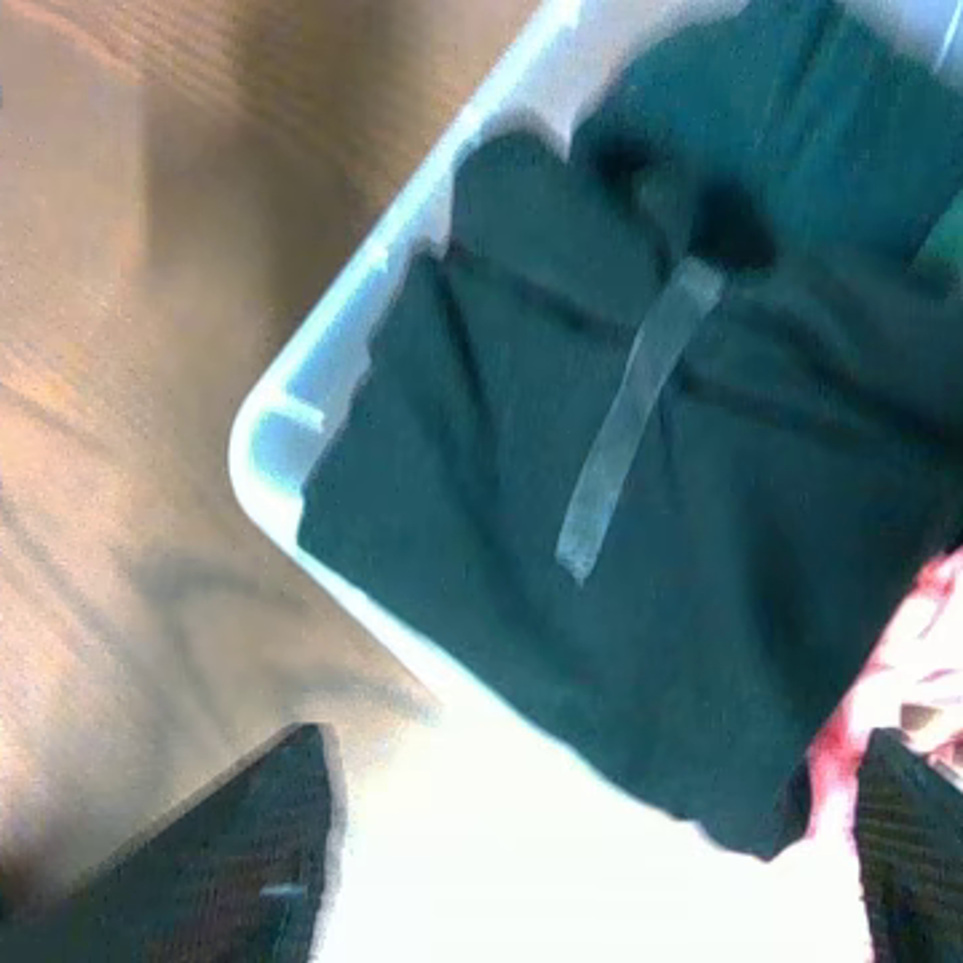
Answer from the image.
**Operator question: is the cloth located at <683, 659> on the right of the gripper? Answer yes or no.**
yes

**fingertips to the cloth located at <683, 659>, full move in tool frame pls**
0.022 m to the right, then 0.061 m down, then 0.109 m forward

